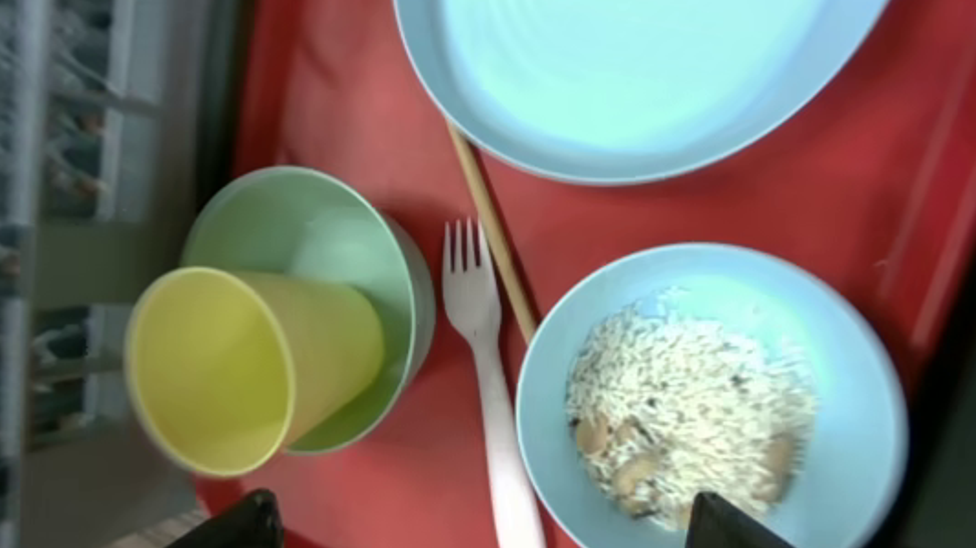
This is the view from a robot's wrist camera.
To centre the yellow cup in the next shot, should the wrist yaw left or right?

left

Should a hand pushing the yellow cup toward the gripper rest on its left side, camera's view?

yes

Cutting the print down the middle and keeping only the left piece, would you still have most of the light green bowl @ (288, 222)?

yes

